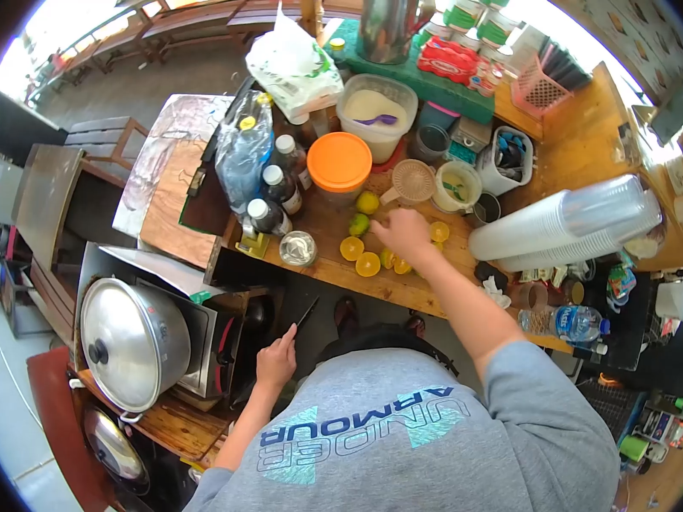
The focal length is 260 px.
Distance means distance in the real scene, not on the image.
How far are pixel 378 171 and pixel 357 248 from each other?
0.721ft

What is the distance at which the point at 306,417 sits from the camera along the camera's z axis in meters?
0.277

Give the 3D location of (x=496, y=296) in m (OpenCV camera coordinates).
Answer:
(0.412, 0.106, 0.609)

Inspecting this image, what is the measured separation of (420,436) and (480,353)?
0.228 m

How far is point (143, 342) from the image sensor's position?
1.369 feet

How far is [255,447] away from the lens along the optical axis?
23.8 centimetres

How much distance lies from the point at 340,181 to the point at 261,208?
15.5 cm

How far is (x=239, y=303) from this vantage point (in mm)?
740

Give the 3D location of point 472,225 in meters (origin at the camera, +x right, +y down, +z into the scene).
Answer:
(0.350, -0.086, 0.644)

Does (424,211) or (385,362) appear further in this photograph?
(424,211)

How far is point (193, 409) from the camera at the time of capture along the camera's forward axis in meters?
0.628

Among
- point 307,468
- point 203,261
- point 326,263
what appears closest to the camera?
point 307,468

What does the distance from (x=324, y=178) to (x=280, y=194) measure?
9.0 centimetres

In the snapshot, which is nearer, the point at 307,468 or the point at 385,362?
the point at 307,468

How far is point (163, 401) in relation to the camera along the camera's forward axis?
1.948 feet

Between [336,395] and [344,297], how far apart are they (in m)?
1.150

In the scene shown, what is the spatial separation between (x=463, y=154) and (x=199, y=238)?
0.796 m

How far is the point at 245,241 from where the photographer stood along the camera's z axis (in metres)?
0.597

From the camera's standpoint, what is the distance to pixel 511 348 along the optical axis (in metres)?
0.290

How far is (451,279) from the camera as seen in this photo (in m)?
0.405

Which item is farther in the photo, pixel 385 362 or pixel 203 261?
pixel 203 261

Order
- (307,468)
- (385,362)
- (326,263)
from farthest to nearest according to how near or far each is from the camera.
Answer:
(326,263) > (385,362) > (307,468)

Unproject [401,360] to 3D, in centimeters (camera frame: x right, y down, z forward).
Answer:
(9.4, 16.5, 38.7)
